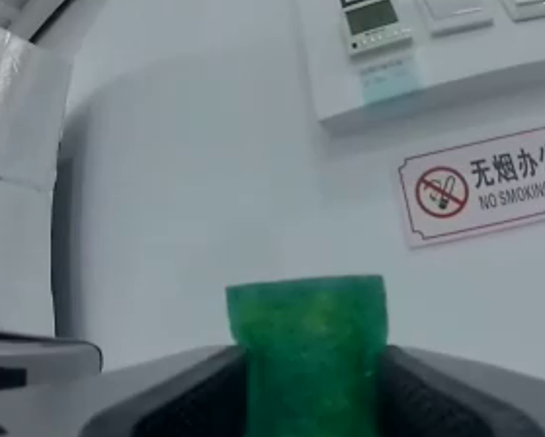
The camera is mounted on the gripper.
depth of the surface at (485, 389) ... 2.5 in
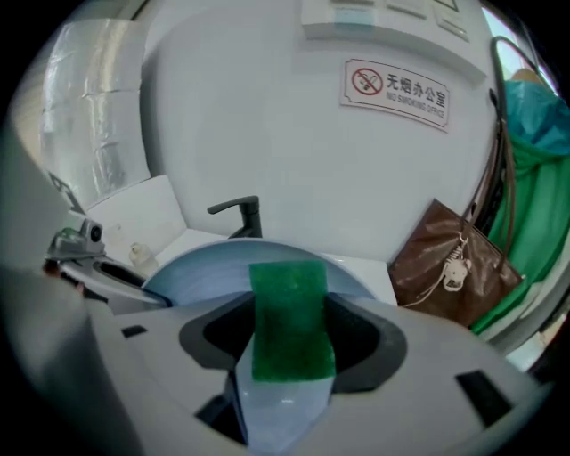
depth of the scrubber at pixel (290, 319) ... 3.3 in
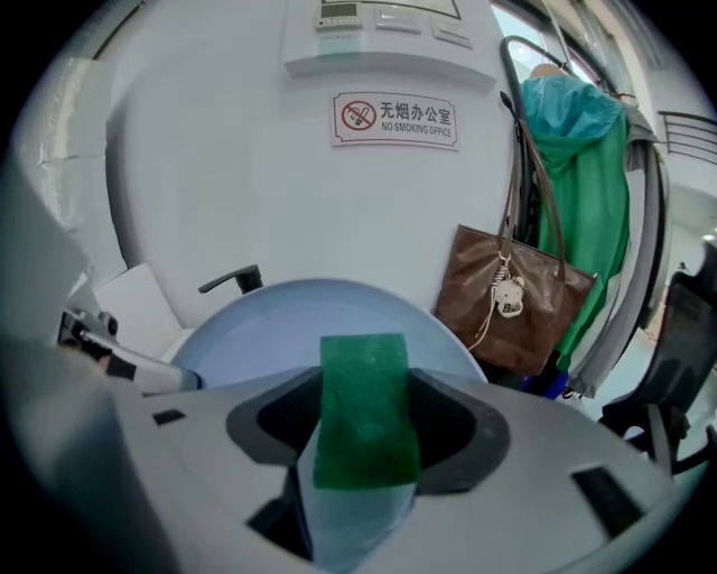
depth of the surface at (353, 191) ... 11.8 in
